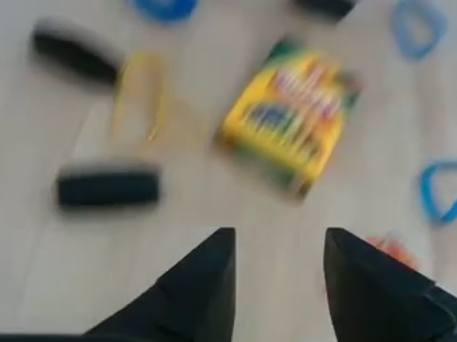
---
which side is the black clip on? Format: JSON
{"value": "left"}
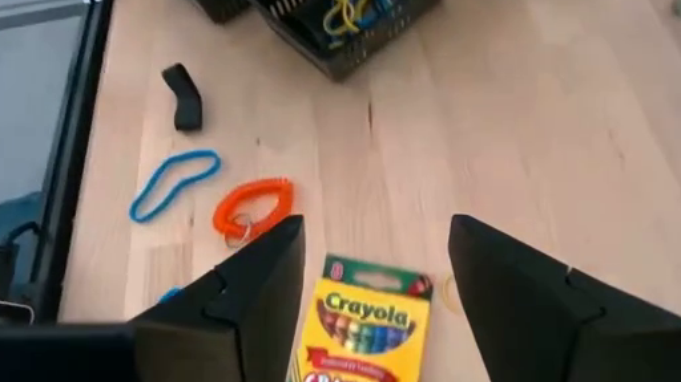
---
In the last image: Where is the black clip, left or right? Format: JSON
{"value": "left"}
